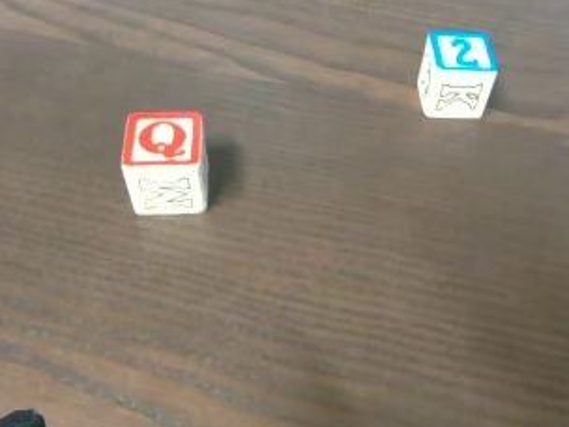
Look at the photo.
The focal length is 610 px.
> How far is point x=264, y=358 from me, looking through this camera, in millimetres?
approximately 222 millimetres
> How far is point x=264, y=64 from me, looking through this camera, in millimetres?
approximately 323 millimetres
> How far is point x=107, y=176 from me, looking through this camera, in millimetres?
approximately 274 millimetres
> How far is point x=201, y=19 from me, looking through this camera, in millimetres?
approximately 346 millimetres
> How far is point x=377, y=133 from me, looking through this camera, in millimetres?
approximately 293 millimetres
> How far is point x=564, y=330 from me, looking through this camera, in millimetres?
approximately 228 millimetres
